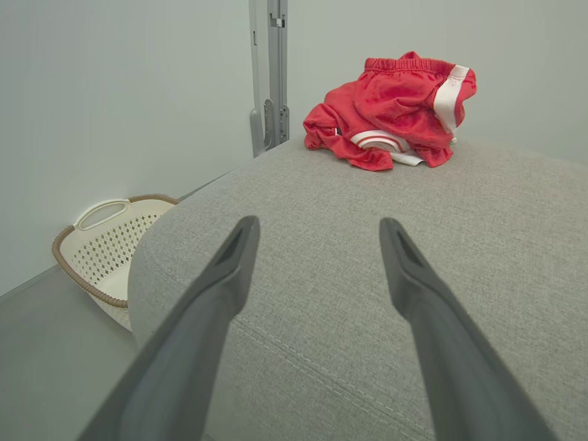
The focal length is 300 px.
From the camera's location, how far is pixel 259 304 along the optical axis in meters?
0.25

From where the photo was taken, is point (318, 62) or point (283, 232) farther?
point (318, 62)

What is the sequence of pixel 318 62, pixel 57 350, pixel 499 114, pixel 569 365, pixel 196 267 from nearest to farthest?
pixel 569 365 → pixel 196 267 → pixel 57 350 → pixel 499 114 → pixel 318 62

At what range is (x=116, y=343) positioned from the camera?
547 millimetres

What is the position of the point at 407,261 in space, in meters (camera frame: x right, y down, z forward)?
(0.033, 0.012, 0.085)

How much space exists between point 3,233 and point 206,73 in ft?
1.76

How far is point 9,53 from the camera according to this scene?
45.7 centimetres

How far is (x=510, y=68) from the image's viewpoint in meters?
0.64

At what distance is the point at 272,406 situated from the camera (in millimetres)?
233

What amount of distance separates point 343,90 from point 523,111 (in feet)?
1.75

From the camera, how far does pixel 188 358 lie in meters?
0.06

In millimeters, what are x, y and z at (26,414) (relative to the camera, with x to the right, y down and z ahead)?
(-398, 289, 448)

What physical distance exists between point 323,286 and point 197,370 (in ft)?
0.62

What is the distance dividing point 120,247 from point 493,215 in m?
0.74

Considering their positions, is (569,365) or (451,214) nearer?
(569,365)

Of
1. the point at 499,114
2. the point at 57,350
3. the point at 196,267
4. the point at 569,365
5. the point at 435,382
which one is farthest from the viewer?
the point at 499,114

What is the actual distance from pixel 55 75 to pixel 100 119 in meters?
0.10

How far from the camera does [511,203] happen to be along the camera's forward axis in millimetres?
308

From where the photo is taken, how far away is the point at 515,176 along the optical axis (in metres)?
0.36

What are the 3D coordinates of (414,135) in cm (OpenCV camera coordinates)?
(14.7, -10.3, 35.2)

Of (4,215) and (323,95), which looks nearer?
(4,215)

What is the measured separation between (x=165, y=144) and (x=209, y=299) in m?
0.74

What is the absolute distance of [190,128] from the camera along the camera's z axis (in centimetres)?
77.1
